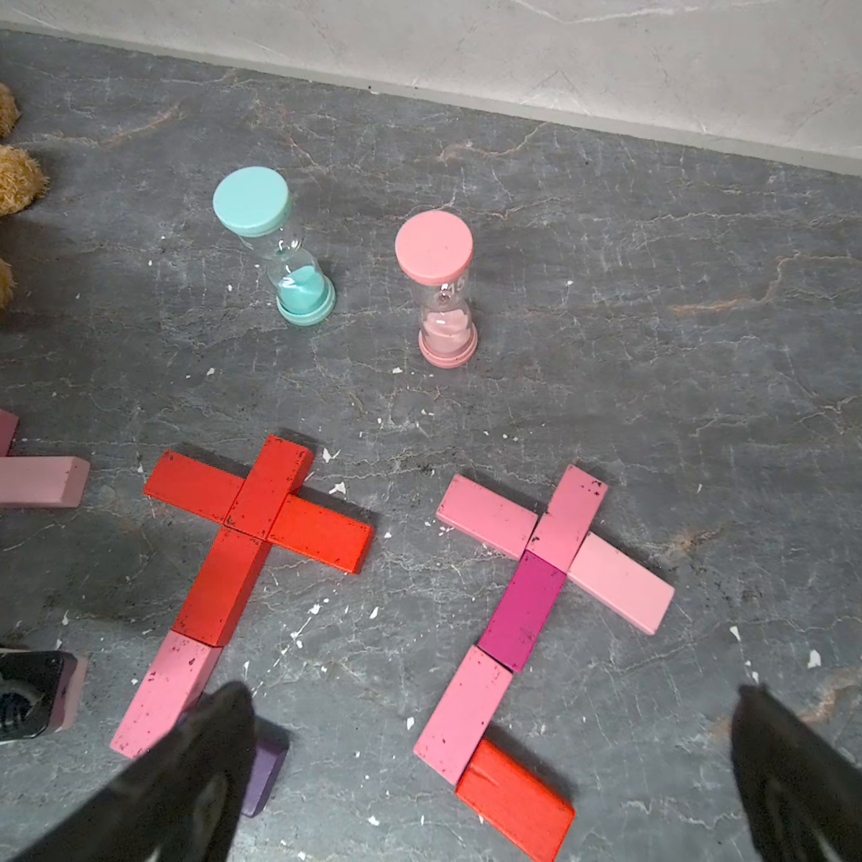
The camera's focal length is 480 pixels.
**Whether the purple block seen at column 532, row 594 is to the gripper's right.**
Yes

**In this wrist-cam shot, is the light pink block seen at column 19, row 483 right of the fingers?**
No

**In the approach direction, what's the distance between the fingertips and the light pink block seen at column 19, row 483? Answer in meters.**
0.199 m

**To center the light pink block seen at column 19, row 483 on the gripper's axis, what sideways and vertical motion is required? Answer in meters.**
0.311 m to the left, 0.078 m down

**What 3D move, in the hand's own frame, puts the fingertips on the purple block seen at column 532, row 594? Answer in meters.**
0.018 m to the right, 0.123 m down, 0.156 m forward

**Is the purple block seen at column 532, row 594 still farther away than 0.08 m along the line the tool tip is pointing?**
Yes

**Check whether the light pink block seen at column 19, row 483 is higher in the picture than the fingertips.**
Yes

